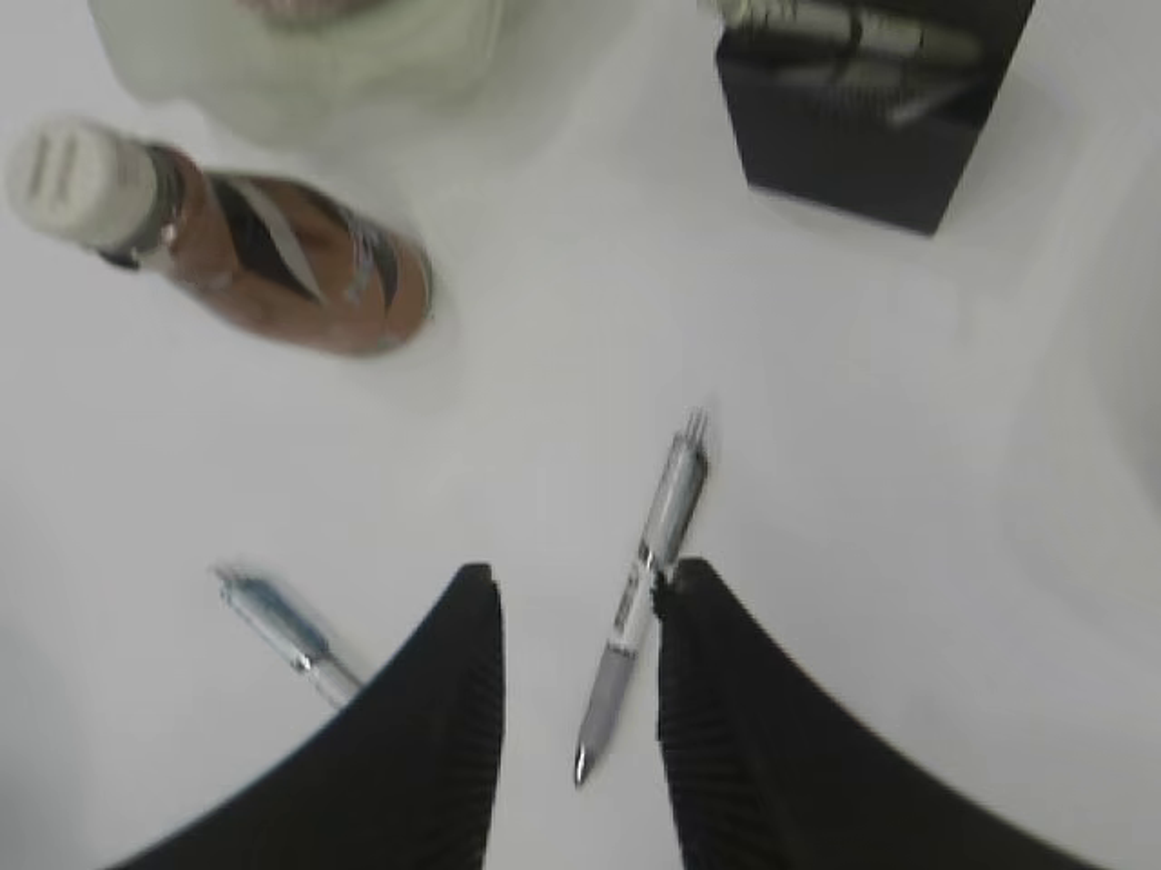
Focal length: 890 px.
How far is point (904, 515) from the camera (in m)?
0.314
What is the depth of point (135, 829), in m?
0.385
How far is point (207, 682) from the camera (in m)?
0.380
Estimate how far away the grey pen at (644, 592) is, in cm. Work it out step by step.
Real size ≈ 14.5 cm
Edges: (579, 786), (705, 415)
Size in pixels = √((705 − 579)² + (786 − 415)²) = 392 px
Distance = focal length × real size / size in pixels = 890 × 14.5 / 392 = 32.9 cm
